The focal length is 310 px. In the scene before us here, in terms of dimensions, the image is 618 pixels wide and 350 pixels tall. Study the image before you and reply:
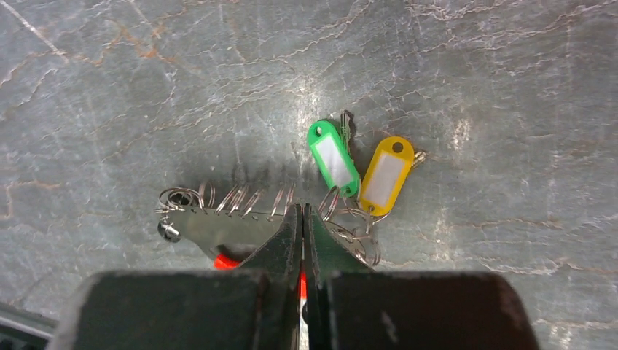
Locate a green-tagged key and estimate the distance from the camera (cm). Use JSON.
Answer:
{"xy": [333, 157], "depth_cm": 18.7}

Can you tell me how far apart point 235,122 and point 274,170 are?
4.2 centimetres

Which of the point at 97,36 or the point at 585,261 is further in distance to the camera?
the point at 97,36

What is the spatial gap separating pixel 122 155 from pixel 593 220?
31.4 cm

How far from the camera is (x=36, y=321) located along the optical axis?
386 millimetres

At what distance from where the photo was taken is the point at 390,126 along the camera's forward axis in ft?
0.592

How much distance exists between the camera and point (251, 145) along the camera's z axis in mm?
212

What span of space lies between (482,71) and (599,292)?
0.467ft

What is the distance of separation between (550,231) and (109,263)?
1.166ft

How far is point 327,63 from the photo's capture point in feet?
0.588

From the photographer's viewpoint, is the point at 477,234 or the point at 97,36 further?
the point at 97,36

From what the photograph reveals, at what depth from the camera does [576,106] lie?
0.151m

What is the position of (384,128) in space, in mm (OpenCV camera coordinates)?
(44, -27, 182)

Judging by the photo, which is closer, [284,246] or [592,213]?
[284,246]

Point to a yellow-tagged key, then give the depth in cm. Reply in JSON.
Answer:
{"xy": [386, 175], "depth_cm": 18.0}

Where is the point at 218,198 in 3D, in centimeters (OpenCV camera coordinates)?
(-6.6, 1.7, 23.4)

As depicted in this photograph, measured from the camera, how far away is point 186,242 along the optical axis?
10.25 inches

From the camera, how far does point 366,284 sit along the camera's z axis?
1.32 inches

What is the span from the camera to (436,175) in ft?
0.596
